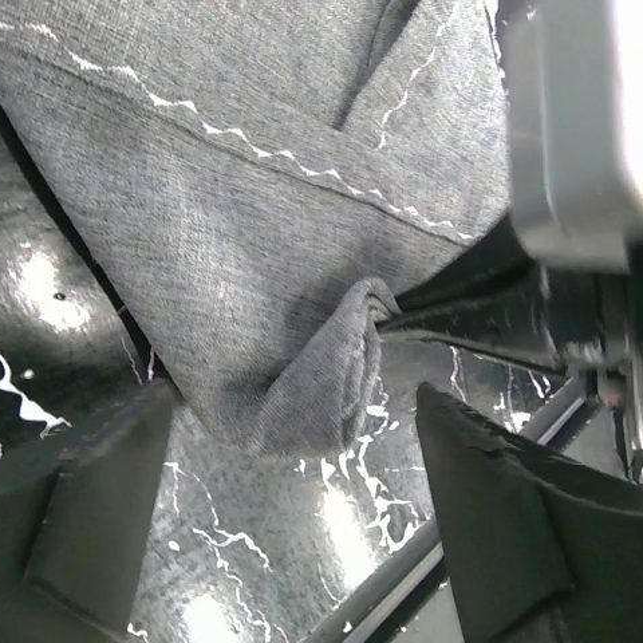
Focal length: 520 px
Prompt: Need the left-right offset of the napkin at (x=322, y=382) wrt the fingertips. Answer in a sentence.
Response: The lateral offset of the napkin at (x=322, y=382) from the gripper fingertips is 0.8 centimetres to the right.

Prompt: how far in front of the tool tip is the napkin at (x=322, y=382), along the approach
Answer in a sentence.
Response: The gripper's remaining advance to be level with the napkin at (x=322, y=382) is 1.6 centimetres.

